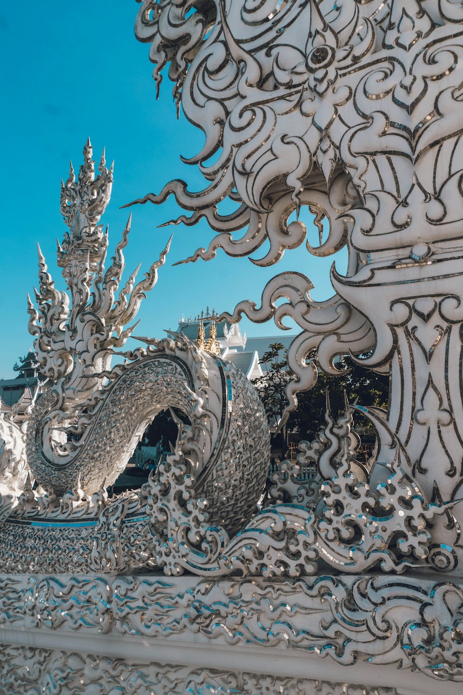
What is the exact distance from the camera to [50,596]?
2.34m

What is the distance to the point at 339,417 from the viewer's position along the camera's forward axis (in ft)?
7.19

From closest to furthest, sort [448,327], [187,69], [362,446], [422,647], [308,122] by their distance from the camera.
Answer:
[422,647] → [448,327] → [308,122] → [187,69] → [362,446]

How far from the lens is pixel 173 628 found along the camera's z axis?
199cm

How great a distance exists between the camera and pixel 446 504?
169cm

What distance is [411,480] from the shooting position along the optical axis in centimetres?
176

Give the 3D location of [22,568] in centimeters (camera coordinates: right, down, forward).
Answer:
(-110, 116, 268)

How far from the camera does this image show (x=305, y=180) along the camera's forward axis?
2373 mm

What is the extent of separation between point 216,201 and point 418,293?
1123 mm

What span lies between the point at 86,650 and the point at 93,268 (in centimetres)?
279

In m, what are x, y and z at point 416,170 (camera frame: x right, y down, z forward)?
(0.73, -0.70, 2.00)

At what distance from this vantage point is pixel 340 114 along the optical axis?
84.8 inches

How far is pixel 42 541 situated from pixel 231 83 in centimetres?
250

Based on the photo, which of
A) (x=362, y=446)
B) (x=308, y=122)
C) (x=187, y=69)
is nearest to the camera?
(x=308, y=122)

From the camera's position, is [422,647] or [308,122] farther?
[308,122]

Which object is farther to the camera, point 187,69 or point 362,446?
point 362,446

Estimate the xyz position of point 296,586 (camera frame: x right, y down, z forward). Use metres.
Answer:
(0.23, 0.84, 1.79)

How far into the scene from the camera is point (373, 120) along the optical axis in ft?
6.82

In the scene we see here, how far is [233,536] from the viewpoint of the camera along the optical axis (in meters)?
2.25

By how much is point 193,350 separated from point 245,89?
126 cm

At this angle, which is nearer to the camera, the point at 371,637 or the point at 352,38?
the point at 371,637

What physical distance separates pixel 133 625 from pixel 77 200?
336 centimetres

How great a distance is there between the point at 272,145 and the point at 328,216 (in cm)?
41
